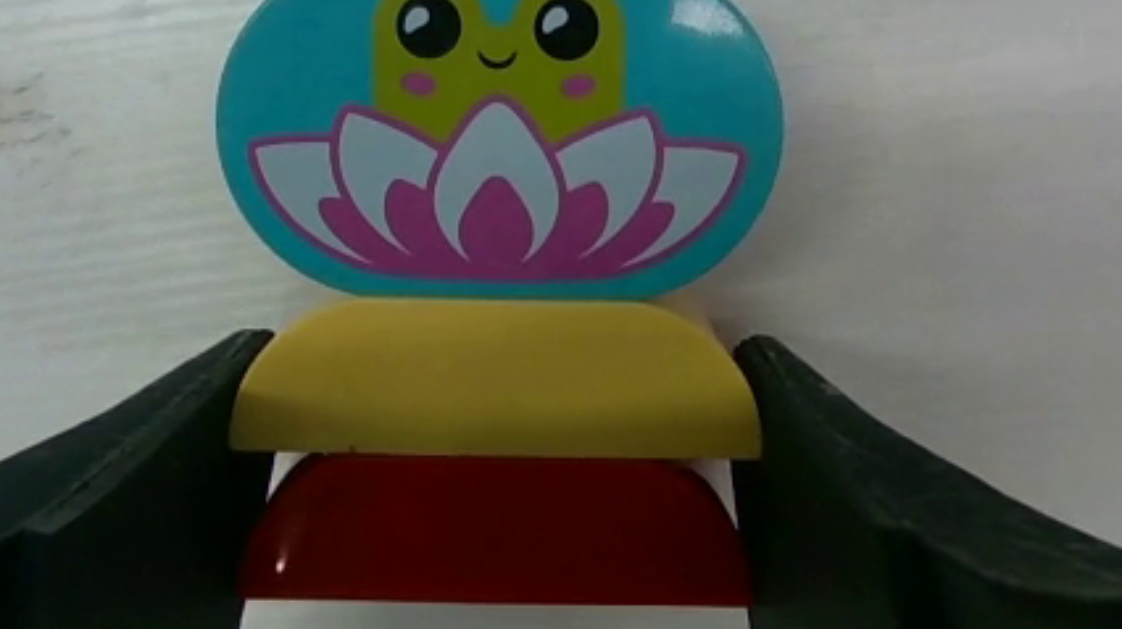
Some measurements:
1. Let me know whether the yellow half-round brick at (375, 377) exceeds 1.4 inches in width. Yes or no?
no
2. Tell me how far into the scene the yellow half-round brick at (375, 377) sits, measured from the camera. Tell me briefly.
5 inches or so.
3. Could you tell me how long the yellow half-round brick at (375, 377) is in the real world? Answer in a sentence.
I'd guess 2 inches.
